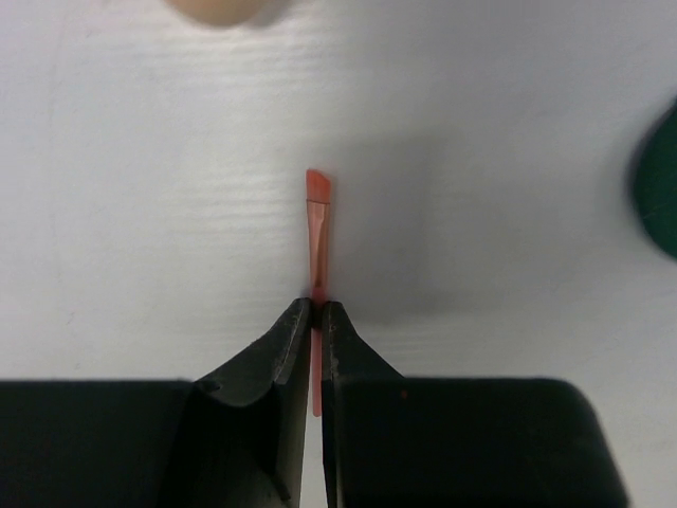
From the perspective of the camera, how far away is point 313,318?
147mm

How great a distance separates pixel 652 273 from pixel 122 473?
0.504 feet

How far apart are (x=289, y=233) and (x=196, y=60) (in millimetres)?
56

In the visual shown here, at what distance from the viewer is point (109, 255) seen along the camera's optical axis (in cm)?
14.5

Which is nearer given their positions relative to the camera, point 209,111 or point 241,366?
point 241,366

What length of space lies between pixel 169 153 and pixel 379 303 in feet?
0.27

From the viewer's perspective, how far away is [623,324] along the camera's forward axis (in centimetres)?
14.1

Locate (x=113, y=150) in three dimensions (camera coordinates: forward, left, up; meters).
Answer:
(0.126, 0.068, 0.034)

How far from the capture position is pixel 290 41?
4.19 inches

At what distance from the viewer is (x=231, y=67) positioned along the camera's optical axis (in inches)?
4.36

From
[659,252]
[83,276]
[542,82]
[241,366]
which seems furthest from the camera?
[83,276]

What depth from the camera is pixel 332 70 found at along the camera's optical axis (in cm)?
10.9

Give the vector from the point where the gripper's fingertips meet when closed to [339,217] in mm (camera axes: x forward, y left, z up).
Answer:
(-19, -7, 30)

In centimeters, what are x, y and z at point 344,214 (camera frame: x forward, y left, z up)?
(12.9, -0.3, 1.4)

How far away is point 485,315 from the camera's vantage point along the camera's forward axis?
0.472 ft

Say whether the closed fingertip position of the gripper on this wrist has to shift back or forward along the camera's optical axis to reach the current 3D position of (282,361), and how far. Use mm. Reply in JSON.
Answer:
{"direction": "back", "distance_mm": 56}

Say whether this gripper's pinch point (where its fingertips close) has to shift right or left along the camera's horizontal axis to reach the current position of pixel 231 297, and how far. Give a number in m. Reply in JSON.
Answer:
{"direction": "left", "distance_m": 0.032}

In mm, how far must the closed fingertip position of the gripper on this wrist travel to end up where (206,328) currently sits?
45

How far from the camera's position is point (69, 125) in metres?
0.12

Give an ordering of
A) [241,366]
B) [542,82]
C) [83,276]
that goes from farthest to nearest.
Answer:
[83,276], [542,82], [241,366]

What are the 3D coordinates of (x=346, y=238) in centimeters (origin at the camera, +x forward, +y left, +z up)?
(13.4, -0.4, 0.7)

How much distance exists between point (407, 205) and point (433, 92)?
0.108ft

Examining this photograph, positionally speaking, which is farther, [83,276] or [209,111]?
[83,276]

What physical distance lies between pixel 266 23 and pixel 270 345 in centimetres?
8.1

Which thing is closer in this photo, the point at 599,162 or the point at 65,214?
the point at 599,162

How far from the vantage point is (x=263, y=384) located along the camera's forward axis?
7.6 centimetres

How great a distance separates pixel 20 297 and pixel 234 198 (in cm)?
10.1
